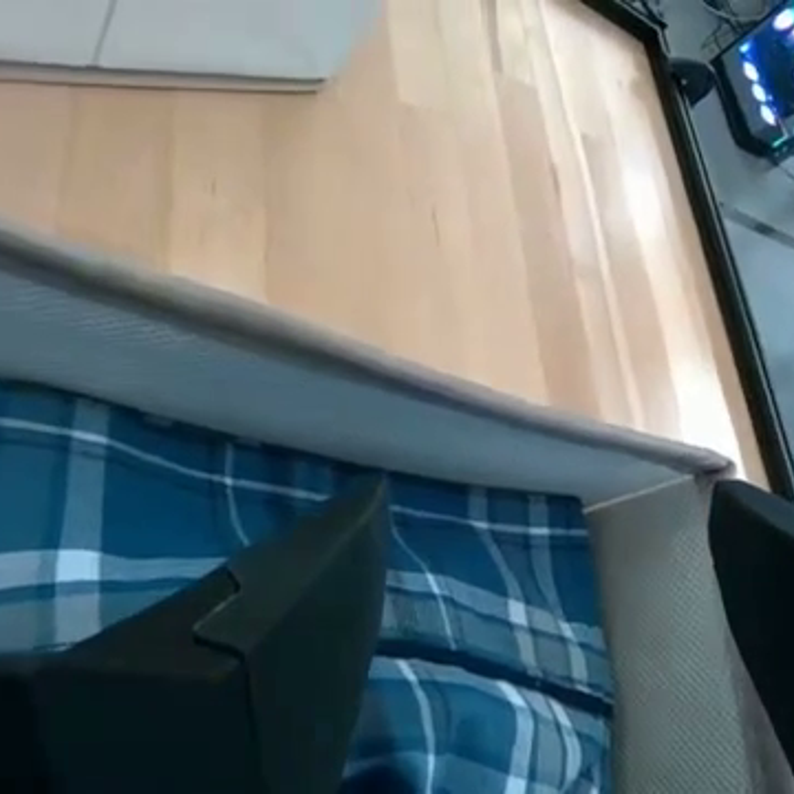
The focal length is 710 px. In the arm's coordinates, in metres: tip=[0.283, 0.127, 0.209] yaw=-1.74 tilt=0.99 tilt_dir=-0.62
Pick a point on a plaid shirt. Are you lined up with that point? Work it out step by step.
Plaid shirt: pixel (29, 506)
Where the gripper would land if lowered straight down: (416, 582)
Error right in the picture ≈ -0.070 m
Error up in the picture ≈ 0.003 m
Picture right, in the arm's axes = (cos(yaw), sin(yaw)) = (cos(-1.74), sin(-1.74)) = (-0.168, -0.986)
Picture up, in the arm's axes = (-sin(yaw), cos(yaw)) = (0.986, -0.168)
Move = error right × picture right + error up × picture up = -0.070 × (-0.168, -0.986) + 0.003 × (0.986, -0.168) = (0.015, 0.069) m
New position = tip + move = (0.283, 0.127) + (0.015, 0.069) = (0.298, 0.196) m
Distance to move = √(0.015² + 0.069²) = 0.071 m
Lined up (within 0.02 m)? 0.071 ≥ 0.02, so no
